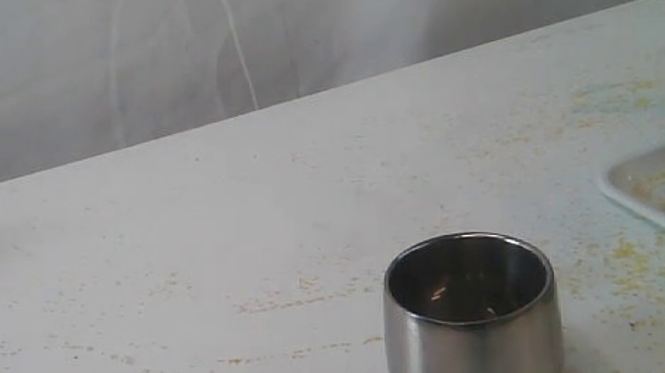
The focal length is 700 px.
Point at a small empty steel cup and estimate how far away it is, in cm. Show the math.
Pixel: (476, 333)
Endpoints: (385, 345), (561, 333)
Size in pixels = √((561 − 385)² + (345 − 333)²) = 176 px
Real size ≈ 7.1 cm
Distance from the camera = focal length × real size ÷ size in pixels = 700 × 7.1 ÷ 176 = 28.2 cm
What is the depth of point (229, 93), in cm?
78.7
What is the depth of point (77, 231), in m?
0.583
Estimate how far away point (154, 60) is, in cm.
76.2
